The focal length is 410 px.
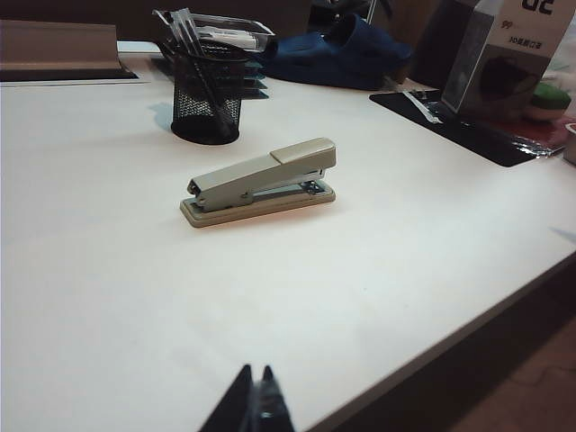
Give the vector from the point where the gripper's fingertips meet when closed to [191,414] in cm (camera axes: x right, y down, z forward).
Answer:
(-4.6, 6.7, 12.4)

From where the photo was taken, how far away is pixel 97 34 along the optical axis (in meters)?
0.63

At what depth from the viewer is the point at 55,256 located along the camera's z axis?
0.964 ft

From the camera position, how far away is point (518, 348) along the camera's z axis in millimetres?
1022

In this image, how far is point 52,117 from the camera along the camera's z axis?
469 mm

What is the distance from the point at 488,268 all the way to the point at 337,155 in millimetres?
230

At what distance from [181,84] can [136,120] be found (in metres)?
0.08

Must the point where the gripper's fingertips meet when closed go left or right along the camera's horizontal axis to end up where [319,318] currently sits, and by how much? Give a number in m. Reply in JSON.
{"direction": "right", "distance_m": 0.026}

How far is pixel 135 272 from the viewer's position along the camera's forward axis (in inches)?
11.61

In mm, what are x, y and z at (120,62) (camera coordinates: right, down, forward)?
(-284, -250, 664)

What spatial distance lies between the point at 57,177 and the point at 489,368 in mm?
967

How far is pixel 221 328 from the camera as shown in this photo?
0.881 ft

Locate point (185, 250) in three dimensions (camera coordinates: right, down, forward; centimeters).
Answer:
(-8.7, 2.7, 32.4)

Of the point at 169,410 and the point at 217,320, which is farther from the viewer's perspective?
the point at 217,320

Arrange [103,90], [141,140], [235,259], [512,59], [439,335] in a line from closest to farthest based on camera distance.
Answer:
[439,335]
[235,259]
[141,140]
[103,90]
[512,59]

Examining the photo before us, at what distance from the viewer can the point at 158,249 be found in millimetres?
318

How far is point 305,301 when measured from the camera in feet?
0.99

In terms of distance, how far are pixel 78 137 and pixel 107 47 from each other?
0.929 ft

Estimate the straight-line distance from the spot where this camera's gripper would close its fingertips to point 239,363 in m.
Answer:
0.17

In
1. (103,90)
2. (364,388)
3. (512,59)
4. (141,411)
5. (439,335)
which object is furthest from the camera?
(512,59)

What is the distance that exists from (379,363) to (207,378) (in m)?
0.11

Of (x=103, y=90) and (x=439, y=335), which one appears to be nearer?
(x=439, y=335)

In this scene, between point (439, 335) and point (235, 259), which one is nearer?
point (439, 335)

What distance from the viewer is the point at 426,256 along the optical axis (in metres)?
0.38

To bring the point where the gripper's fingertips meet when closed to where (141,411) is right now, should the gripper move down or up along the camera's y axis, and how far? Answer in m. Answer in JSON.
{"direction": "down", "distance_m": 0.064}

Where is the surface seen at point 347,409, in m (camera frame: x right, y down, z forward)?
(0.031, 0.115, 0.245)

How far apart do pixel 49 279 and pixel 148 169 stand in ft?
0.54
